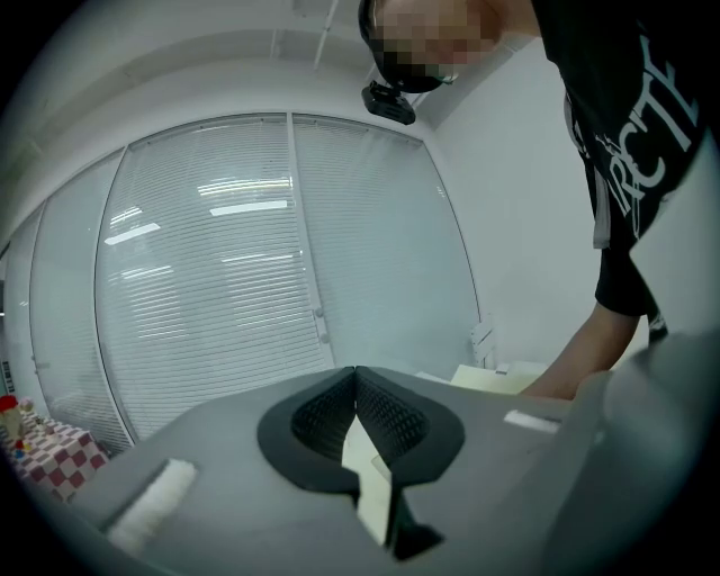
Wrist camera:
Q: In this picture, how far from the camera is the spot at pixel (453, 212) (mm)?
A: 1192 mm
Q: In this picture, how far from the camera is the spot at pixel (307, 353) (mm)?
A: 641 mm
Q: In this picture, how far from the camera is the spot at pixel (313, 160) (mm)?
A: 777 mm
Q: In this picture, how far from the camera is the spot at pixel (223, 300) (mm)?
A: 542 mm
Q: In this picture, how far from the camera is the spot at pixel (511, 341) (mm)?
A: 966 mm
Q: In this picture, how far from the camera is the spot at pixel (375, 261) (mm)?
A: 832 mm
